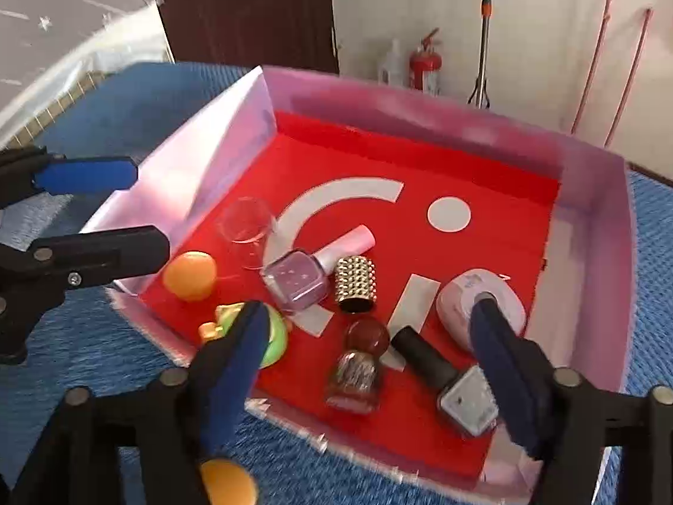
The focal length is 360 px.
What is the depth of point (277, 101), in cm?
32.4
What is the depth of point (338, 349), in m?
0.209
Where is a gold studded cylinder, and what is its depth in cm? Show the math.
Pixel: (356, 291)
Endpoints: (335, 284), (375, 284)
Apparent size = 375 - 335 = 40 px
Real size ≈ 2.4 cm
Distance = focal length × real size / apparent size = 360 × 2.4 / 40 = 21.6 cm
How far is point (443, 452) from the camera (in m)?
0.165
